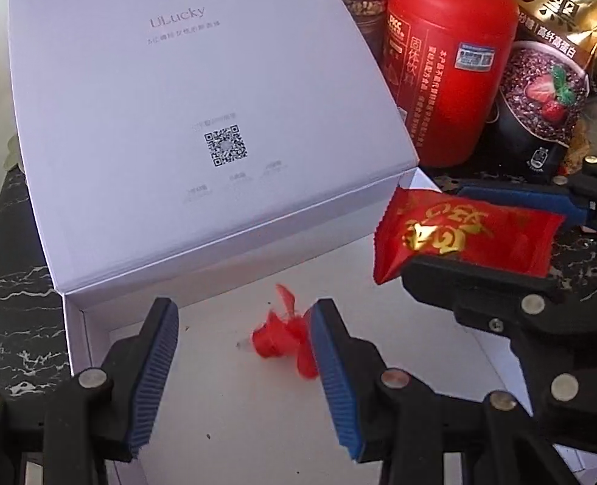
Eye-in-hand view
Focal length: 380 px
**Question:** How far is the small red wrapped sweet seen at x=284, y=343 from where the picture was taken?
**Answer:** 20.9 centimetres

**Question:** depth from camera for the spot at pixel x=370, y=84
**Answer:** 21.8 centimetres

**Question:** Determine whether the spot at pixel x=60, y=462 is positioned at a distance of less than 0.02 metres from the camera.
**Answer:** no

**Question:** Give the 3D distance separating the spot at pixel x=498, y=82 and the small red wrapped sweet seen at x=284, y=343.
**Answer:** 24.3 centimetres

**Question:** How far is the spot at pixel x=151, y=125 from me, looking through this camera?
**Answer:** 18.3 centimetres

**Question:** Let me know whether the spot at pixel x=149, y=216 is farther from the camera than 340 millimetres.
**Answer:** no

